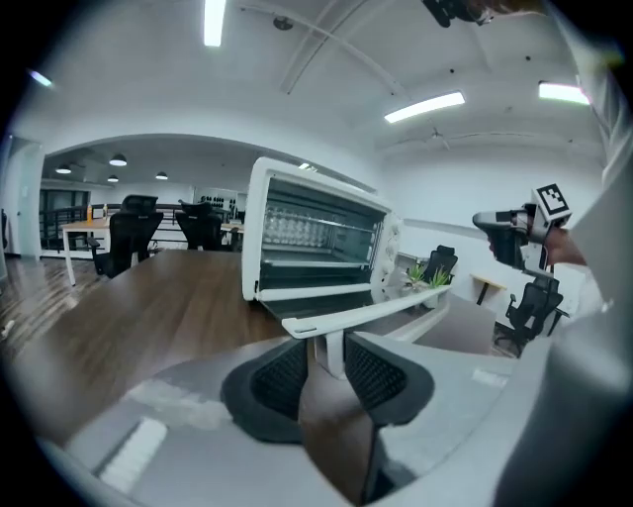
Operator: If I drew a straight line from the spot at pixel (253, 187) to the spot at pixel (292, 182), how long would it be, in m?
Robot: 0.07 m.
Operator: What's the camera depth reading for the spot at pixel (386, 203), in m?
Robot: 0.37 m.
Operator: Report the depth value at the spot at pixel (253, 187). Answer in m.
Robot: 0.22 m.
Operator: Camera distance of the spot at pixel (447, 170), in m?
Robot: 2.11 m.
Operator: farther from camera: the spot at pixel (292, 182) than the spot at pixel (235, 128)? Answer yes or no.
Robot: No.
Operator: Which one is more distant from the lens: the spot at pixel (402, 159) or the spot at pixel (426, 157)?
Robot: The spot at pixel (402, 159).
